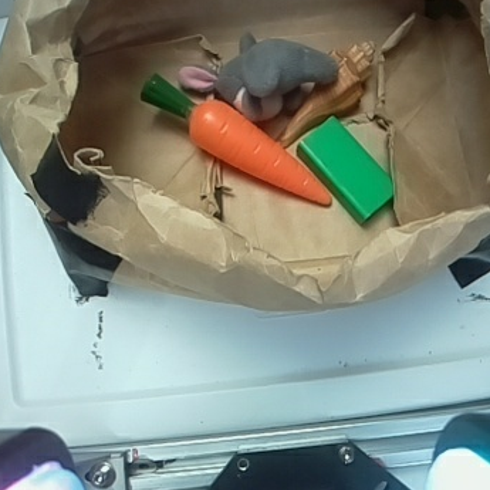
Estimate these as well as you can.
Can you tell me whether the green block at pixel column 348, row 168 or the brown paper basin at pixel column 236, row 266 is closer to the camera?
the brown paper basin
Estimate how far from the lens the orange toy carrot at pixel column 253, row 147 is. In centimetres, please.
26.9 centimetres
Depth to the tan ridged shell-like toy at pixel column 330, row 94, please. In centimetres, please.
27.6 centimetres
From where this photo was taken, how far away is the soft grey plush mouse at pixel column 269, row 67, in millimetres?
242 millimetres
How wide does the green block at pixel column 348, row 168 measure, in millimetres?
32 millimetres
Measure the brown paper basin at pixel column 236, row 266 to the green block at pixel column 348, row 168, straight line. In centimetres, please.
14.3 centimetres
